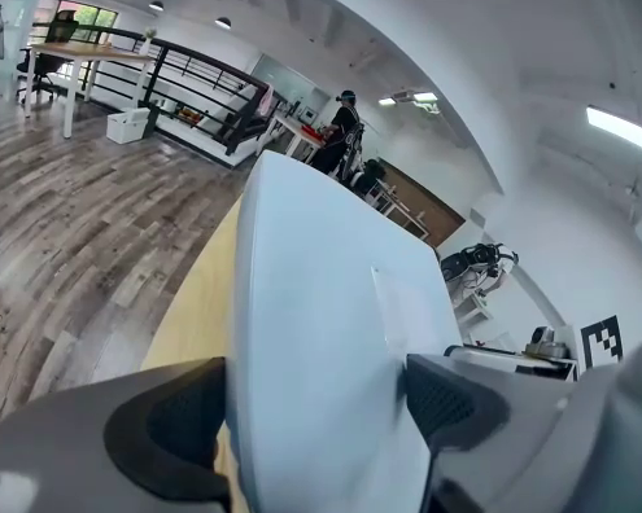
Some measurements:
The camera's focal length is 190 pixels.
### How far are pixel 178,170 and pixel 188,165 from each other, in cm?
18.2 cm

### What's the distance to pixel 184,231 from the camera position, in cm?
114.3 cm

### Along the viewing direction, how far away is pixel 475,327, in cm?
222.7 cm

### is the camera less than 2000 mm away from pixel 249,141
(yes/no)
no

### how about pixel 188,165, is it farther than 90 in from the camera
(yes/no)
no

